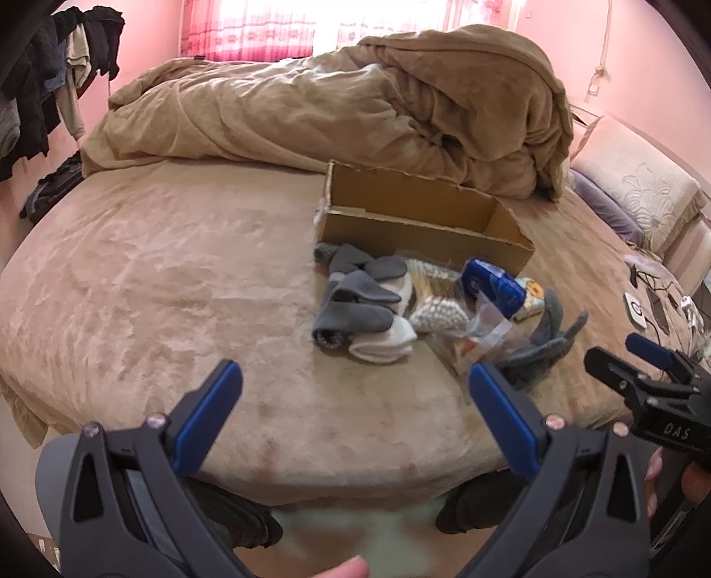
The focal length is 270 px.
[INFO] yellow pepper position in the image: no yellow pepper in view
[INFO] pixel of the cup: not found
